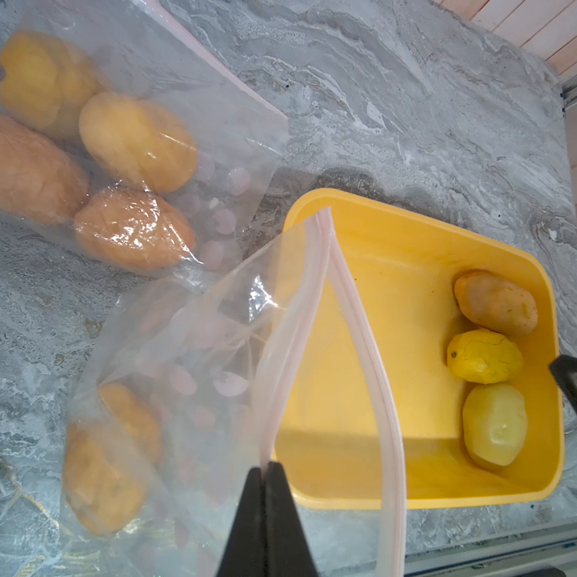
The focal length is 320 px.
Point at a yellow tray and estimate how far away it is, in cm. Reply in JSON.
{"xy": [407, 253], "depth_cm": 37.8}
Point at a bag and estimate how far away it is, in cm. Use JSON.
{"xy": [108, 141], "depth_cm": 22.1}
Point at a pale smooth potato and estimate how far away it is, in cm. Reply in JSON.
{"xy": [12, 165], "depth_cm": 21.6}
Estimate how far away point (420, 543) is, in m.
0.351
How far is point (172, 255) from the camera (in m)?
0.262
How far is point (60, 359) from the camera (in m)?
0.258
